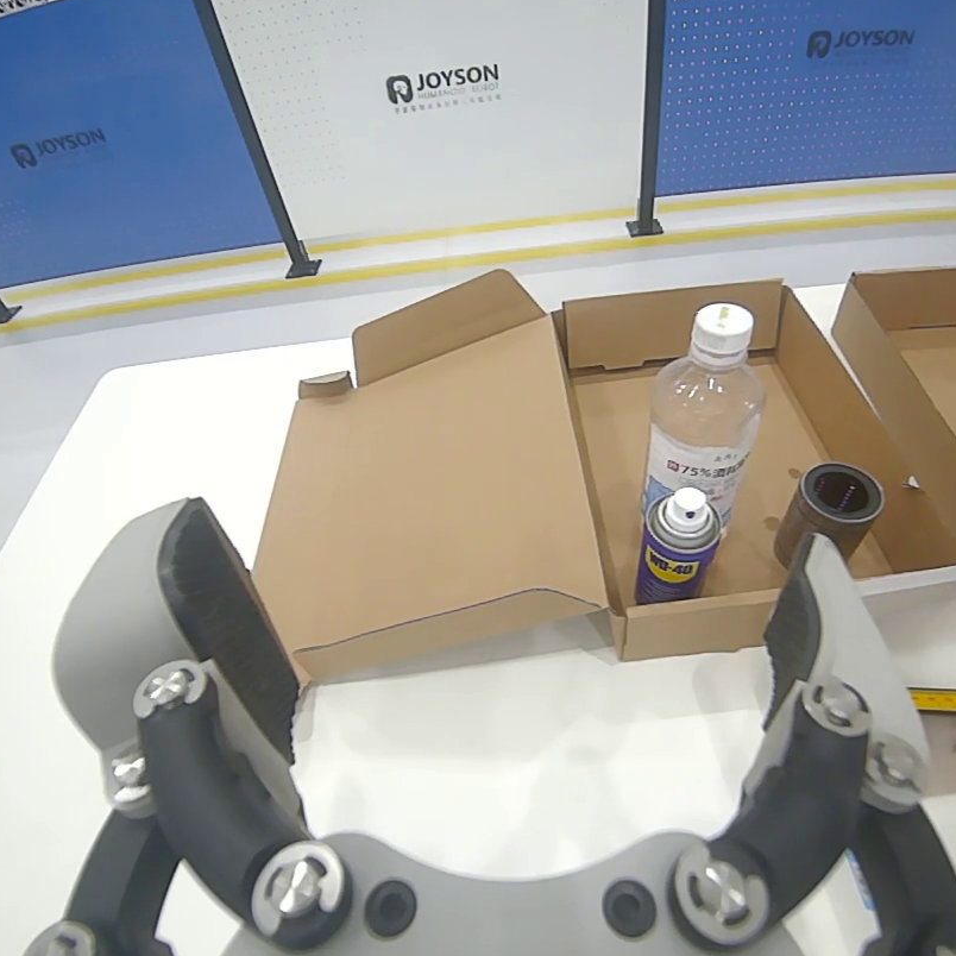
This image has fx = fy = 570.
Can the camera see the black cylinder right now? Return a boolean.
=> True
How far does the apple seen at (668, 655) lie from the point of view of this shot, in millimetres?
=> I can't answer that: there isn't an apple in the photo.
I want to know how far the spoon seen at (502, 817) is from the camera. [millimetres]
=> I don't see any spoon in this image.
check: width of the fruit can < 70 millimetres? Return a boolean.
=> This image doesn't seem to have a fruit can in it.
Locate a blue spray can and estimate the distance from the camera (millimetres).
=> (674, 553), 323 millimetres
